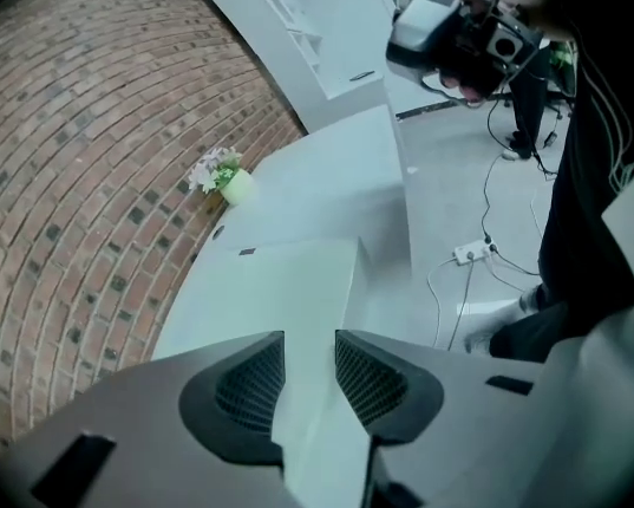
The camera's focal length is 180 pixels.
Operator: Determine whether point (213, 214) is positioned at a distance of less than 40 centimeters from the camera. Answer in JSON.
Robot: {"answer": false}
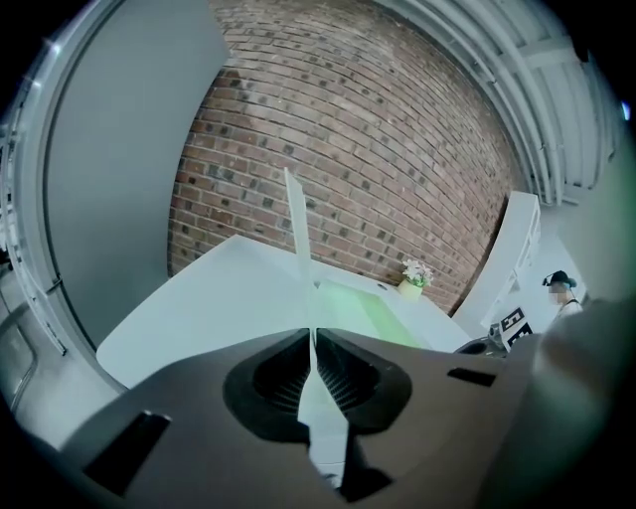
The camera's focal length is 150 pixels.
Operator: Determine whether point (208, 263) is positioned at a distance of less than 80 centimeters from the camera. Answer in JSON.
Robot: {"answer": true}
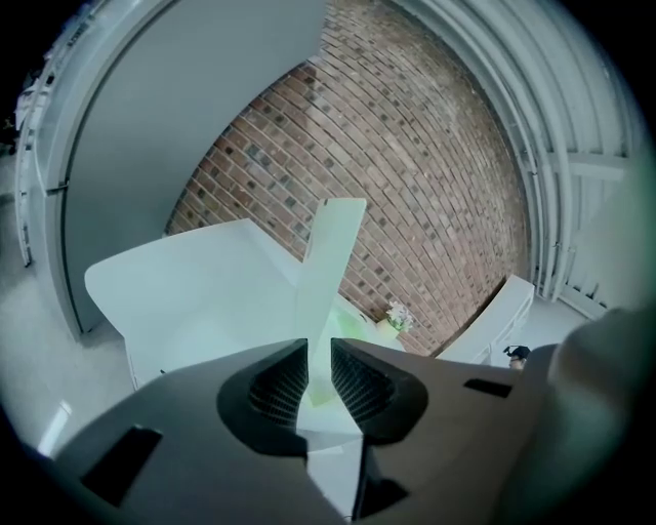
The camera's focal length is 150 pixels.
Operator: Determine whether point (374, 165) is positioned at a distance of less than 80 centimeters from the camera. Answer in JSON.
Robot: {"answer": true}
